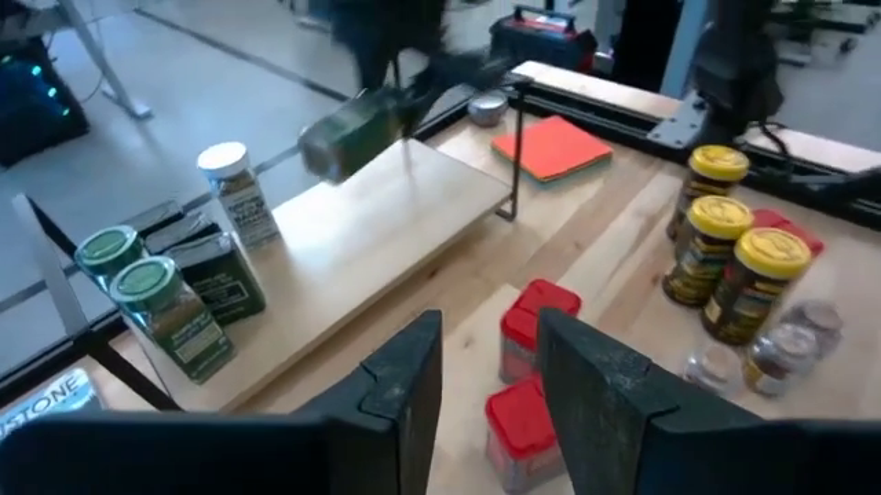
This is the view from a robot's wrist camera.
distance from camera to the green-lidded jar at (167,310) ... 32 cm
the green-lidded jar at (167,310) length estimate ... 11 cm
